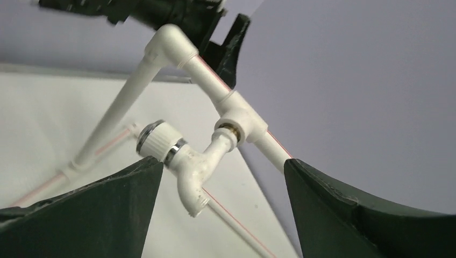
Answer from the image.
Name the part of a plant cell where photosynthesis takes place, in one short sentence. Photosynthesis takes place in the chloroplasts.
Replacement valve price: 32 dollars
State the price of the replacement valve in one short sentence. The replacement valve costs 32 dollars.
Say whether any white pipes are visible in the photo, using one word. Yes
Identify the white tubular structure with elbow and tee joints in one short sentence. It is a frame made of plastic pipes and fittings.
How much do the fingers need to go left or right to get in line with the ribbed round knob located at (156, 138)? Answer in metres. left by 0.056
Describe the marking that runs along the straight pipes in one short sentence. A thin red line runs along the length of the pipes.
